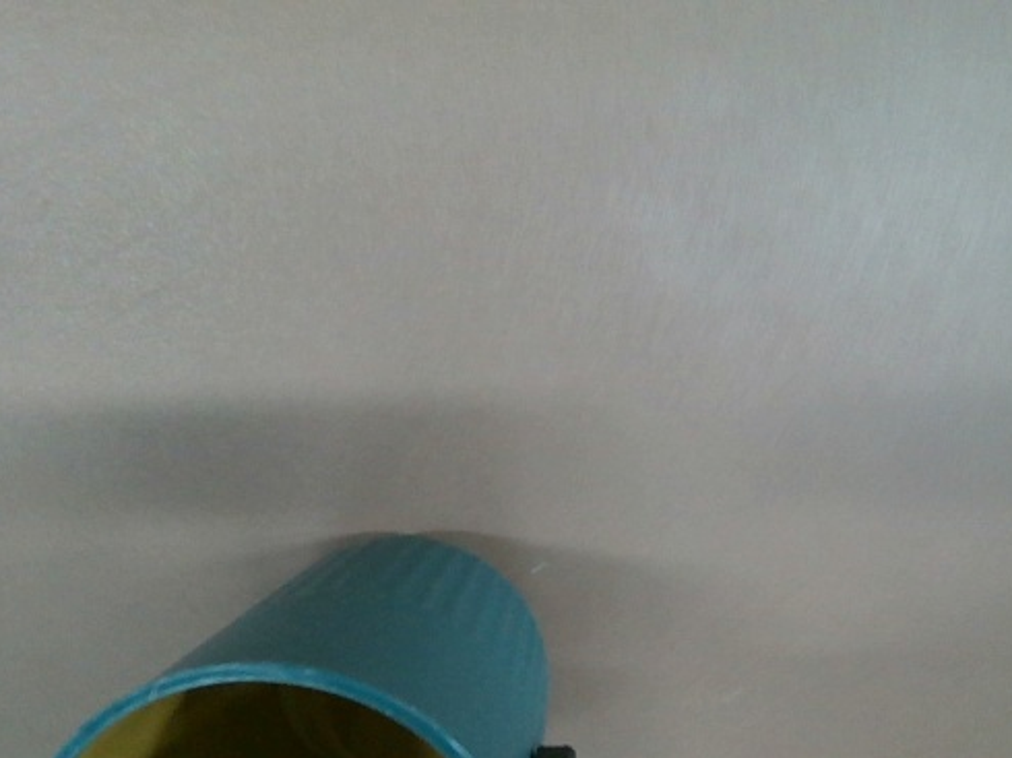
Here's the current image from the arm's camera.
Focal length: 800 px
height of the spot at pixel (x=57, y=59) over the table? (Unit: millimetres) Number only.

0

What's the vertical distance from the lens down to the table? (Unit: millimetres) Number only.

215

